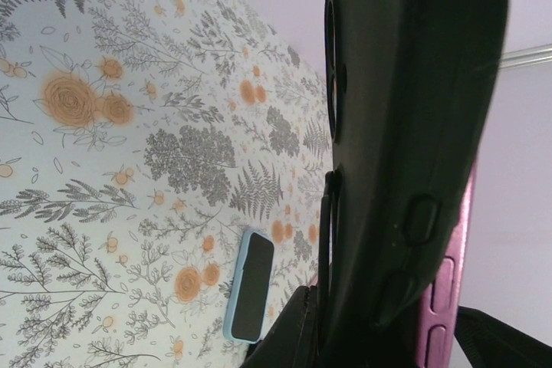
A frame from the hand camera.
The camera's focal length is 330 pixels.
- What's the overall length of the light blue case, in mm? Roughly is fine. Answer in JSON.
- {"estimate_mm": 151}
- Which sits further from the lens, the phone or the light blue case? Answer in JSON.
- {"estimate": "light blue case"}
